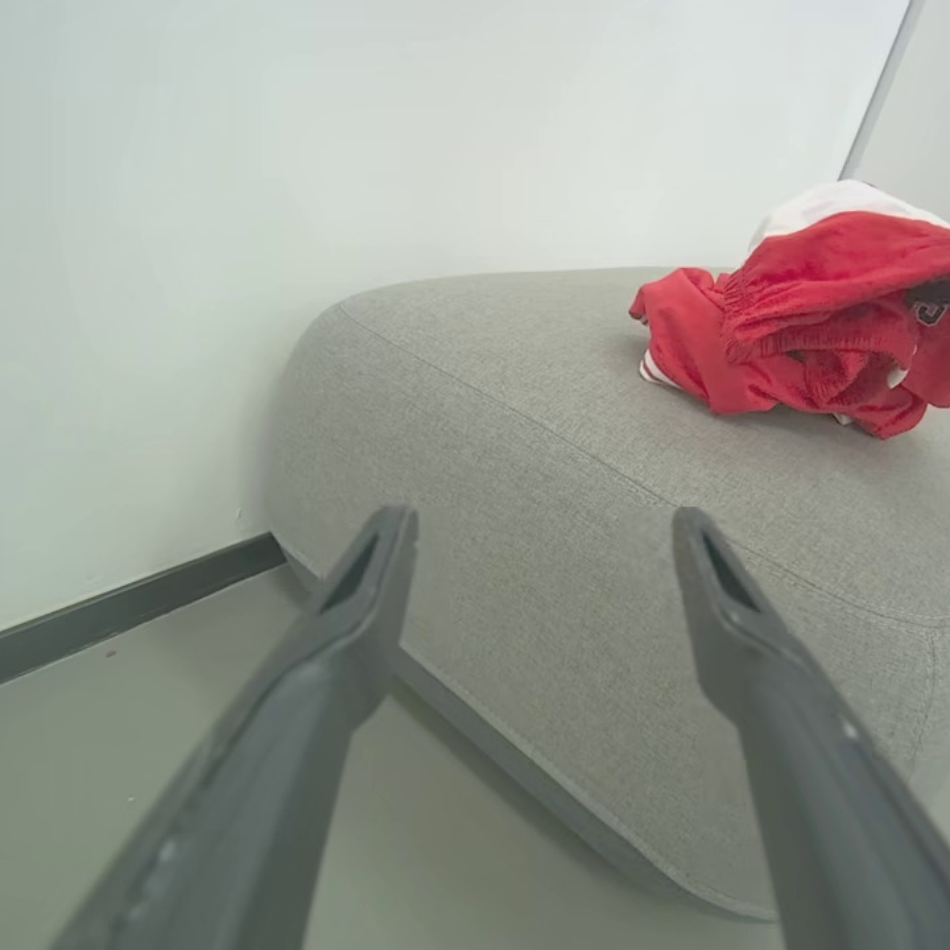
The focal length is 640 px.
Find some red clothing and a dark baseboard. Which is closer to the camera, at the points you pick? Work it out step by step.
Red clothing: pixel (794, 334), depth ~ 38.8 cm
Dark baseboard: pixel (67, 628), depth ~ 54.7 cm
Compare the depths: 38.8 < 54.7
Answer: red clothing
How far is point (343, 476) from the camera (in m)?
0.502
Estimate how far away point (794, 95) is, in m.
1.146
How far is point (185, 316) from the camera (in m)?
0.501
